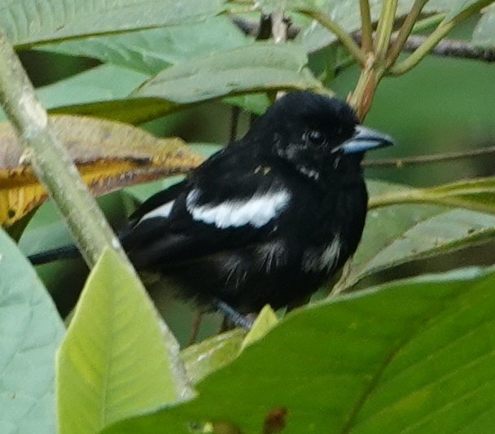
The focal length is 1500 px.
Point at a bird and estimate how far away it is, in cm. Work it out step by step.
Pixel: (262, 210)
Edge pixels: (32, 261), (384, 134)
Size in pixels = √((384 - 32)² + (261 - 134)²) = 374 px
Real size ≈ 12.8 cm
Depth = focal length × real size / size in pixels = 1500 × 12.8 / 374 = 51.3 cm
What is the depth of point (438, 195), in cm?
39.1
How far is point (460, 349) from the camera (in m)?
0.262
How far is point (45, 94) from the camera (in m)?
0.486
